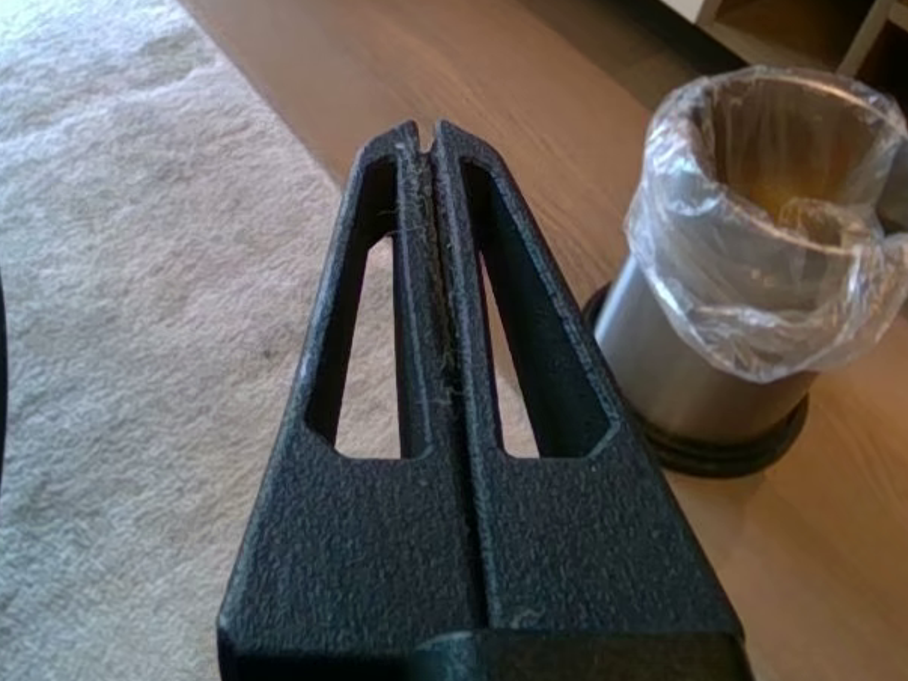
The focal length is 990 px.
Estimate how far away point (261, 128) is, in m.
1.159
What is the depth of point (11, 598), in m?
0.778
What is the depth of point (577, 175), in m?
1.148
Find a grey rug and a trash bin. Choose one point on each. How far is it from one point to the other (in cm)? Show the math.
Grey rug: pixel (163, 199), depth ≈ 107.5 cm
Trash bin: pixel (804, 244), depth ≈ 67.1 cm
Difference across the image ≈ 50.9 cm
Depth difference = 107.5 - 67.1 = 40.4 cm
Total distance = √(difference across the image² + depth difference²) = √(50.9² + 40.4²) = 65.0 cm
